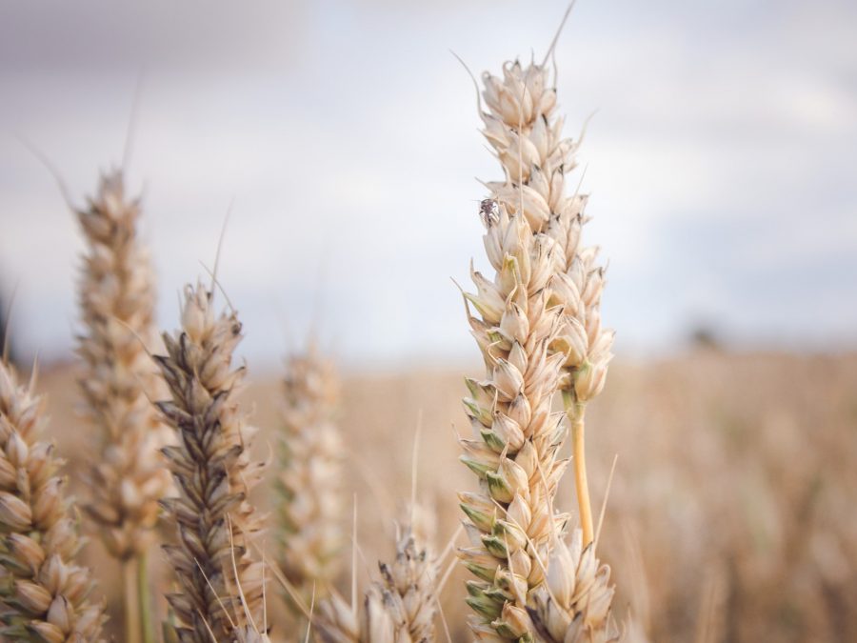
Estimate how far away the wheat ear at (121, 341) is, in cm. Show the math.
Edge pixels: (111, 172), (131, 557)
Actual size ≈ 11.0 cm
Apparent size = √((131 − 111)² + (557 − 172)²) = 386 px
Focal length ≈ 1310 px
Depth = focal length × actual size / apparent size = 1310 × 11.0 / 386 = 37.3 cm
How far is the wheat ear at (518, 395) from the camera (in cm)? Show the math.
Edge pixels: (509, 204), (507, 642)
Actual size ≈ 8.4 cm
Apparent size = √((509 − 507)² + (642 − 204)²) = 438 px
Depth = focal length × actual size / apparent size = 1310 × 8.4 / 438 = 25.1 cm
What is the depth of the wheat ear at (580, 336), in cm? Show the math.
Edge pixels: (483, 84), (592, 543)
Actual size ≈ 9.5 cm
Apparent size = √((592 − 483)² + (543 − 84)²) = 472 px
Depth = focal length × actual size / apparent size = 1310 × 9.5 / 472 = 26.4 cm
